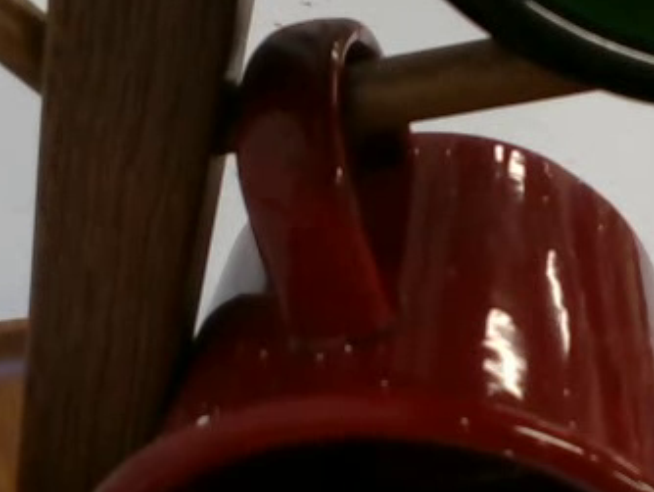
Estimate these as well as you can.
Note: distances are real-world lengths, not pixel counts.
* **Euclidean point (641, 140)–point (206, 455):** 35.2 cm
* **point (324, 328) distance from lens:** 15.9 cm
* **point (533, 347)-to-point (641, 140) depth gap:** 30.8 cm
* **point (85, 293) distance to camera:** 17.8 cm
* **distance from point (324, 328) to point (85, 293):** 4.0 cm
